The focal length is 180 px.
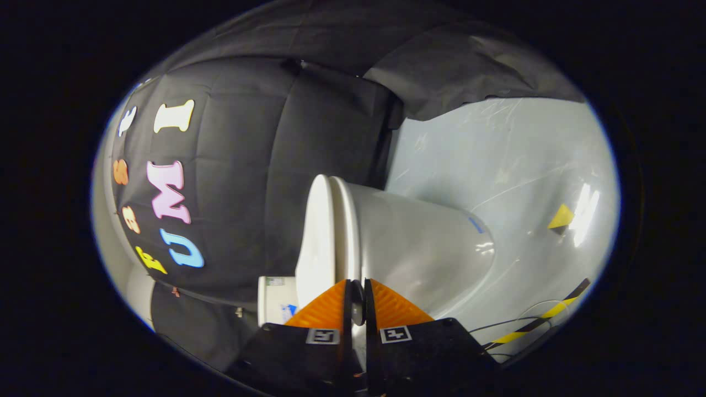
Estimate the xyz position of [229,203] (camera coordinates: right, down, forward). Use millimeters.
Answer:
(-565, -11, 644)

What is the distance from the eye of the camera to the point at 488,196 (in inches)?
15.79

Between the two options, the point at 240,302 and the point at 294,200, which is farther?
the point at 240,302

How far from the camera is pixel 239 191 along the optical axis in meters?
0.634

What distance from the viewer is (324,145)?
659mm

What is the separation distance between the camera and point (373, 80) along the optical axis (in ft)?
1.768

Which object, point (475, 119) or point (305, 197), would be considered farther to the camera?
point (305, 197)

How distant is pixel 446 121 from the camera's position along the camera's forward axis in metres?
0.526

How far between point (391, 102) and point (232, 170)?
0.748 meters

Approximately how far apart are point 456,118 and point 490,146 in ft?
0.601

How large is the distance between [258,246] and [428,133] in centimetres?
97.8

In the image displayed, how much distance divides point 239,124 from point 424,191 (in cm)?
75.5

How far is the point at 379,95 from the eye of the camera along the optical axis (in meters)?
0.614

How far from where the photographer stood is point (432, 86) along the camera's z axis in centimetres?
46.2

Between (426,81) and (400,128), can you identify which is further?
(400,128)

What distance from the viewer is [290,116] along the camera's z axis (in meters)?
0.556

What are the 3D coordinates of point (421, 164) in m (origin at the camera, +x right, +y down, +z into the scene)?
(0.242, -0.183, 0.653)

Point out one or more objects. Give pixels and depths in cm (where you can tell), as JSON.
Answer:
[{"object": "pale floor", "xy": [496, 154], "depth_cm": 37.2}, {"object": "striped cable", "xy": [543, 320]}, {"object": "toilet bowl", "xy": [424, 248]}, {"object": "toilet lid", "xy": [315, 242]}, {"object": "seat", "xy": [344, 231]}]
